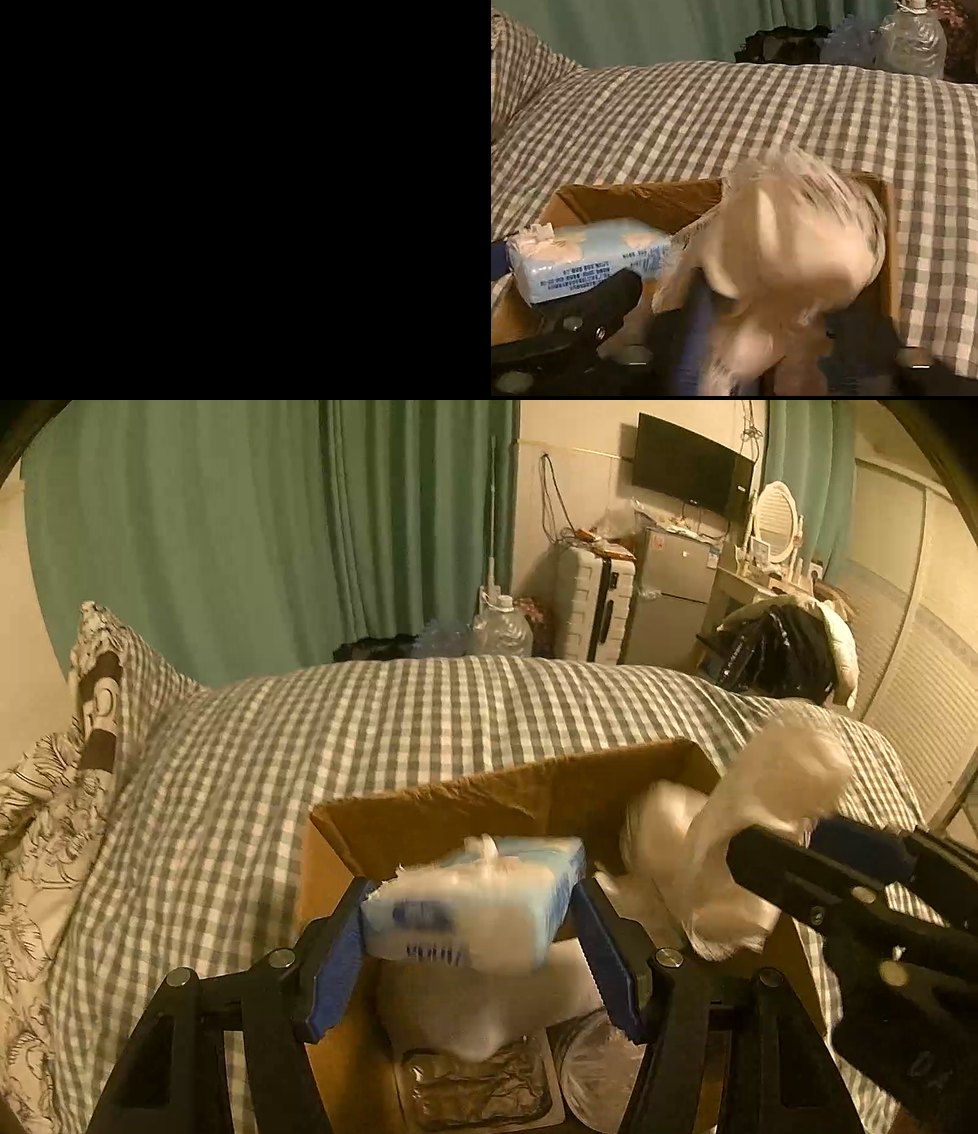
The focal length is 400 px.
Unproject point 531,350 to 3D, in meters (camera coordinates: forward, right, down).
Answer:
(0.107, -0.064, 0.048)

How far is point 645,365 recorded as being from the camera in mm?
87

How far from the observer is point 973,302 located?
23.0 centimetres

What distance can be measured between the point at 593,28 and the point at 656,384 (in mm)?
1127

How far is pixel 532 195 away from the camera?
0.41 metres

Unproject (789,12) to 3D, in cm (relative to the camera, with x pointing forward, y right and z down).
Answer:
(199.9, 29.0, -100.7)

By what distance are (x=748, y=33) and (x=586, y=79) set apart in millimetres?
1545

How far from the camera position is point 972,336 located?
0.22 meters

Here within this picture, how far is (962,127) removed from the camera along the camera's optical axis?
33.2 cm

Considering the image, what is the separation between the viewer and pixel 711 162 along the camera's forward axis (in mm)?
382

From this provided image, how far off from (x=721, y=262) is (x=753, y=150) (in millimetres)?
270

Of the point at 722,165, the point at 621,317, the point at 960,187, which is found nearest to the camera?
the point at 621,317

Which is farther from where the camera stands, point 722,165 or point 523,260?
point 722,165

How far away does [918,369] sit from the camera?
0.08 meters

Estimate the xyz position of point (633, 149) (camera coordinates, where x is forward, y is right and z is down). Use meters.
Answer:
(0.424, -0.110, -0.052)

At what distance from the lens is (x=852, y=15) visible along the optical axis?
1846 millimetres

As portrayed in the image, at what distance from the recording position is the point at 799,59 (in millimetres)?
1798

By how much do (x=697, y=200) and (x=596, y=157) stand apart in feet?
0.78

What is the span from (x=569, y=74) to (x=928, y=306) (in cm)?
69.6

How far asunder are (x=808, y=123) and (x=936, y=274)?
0.20 m

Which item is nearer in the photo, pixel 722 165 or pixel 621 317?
pixel 621 317

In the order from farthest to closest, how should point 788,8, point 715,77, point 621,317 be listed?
point 788,8 > point 715,77 > point 621,317

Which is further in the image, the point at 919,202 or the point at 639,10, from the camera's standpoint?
the point at 639,10
